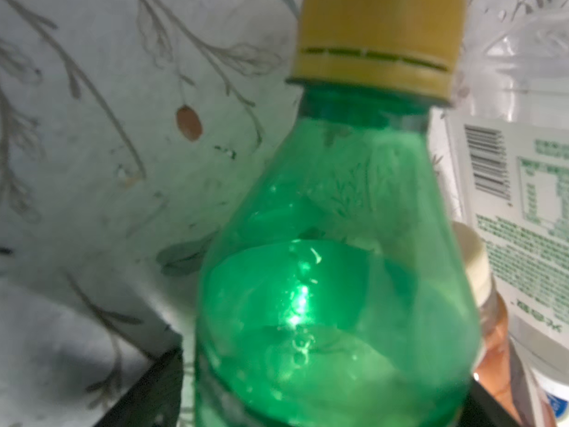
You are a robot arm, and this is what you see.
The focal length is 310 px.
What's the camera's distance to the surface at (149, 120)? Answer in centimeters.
7.4 cm
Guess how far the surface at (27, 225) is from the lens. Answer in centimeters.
7.3 cm
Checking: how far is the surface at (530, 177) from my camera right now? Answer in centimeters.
9.0 cm
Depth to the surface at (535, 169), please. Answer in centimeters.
8.7 cm
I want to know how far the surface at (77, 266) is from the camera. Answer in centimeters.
8.0 cm
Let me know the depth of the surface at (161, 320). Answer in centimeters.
9.5 cm
